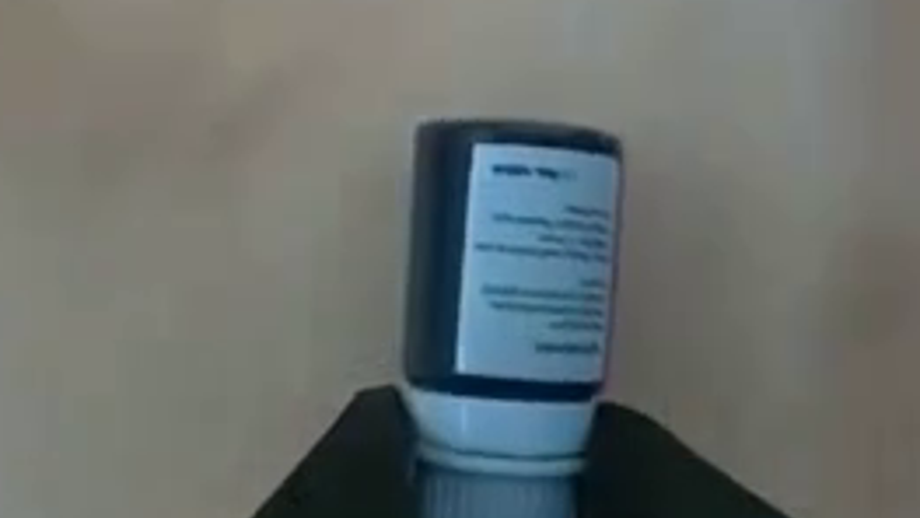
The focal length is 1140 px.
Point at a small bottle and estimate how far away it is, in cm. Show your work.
Location: (515, 183)
Opposite edges: (403, 389), (595, 398)
Size in the image = √((595 - 403)² + (398 - 389)²) = 192 px
Real size ≈ 1.6 cm
Depth = focal length × real size / size in the image = 1140 × 1.6 / 192 = 9.5 cm
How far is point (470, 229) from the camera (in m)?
0.090
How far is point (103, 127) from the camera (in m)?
0.107
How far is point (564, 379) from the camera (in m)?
0.091
